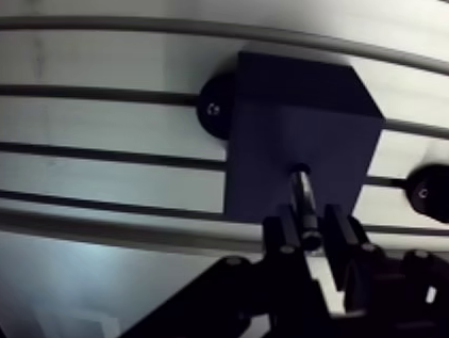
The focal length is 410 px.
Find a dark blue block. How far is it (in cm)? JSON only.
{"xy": [308, 118], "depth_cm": 19.3}
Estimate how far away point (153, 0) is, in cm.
22.1
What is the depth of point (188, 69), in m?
0.25
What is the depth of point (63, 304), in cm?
38.8
